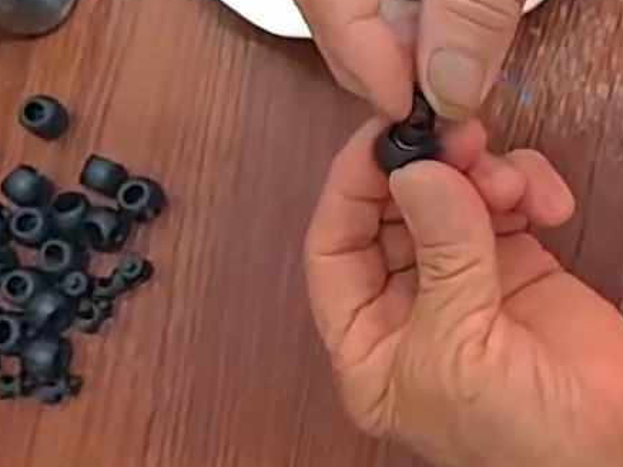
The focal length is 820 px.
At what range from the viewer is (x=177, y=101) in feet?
1.087

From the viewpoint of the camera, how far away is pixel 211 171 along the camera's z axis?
1.060 feet

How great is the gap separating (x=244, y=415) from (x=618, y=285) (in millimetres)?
140

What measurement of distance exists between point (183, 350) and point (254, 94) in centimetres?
9.9

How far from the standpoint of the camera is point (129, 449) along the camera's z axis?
1.006 feet

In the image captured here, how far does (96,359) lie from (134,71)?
0.111 m

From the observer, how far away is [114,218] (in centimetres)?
31.1

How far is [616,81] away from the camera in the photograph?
28.5 centimetres

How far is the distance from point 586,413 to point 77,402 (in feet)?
0.619

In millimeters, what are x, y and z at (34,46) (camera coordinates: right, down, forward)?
(-106, -74, 347)

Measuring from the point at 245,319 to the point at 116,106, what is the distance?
3.91 inches

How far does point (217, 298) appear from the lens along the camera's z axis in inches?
12.32

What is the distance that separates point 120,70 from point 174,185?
5.3 cm

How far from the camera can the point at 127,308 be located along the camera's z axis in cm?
31.7

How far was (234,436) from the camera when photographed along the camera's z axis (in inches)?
11.76

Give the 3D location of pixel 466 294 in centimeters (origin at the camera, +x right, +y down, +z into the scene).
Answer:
(3.9, 1.5, 20.5)

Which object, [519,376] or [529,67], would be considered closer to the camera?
[519,376]

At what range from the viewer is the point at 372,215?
226 mm

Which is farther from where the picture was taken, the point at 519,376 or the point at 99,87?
the point at 99,87

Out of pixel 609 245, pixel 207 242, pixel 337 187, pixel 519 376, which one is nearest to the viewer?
pixel 519 376

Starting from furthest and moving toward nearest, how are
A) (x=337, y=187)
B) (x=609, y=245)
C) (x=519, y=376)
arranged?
(x=609, y=245)
(x=337, y=187)
(x=519, y=376)

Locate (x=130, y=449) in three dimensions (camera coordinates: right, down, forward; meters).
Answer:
(-0.061, 0.076, 0.307)
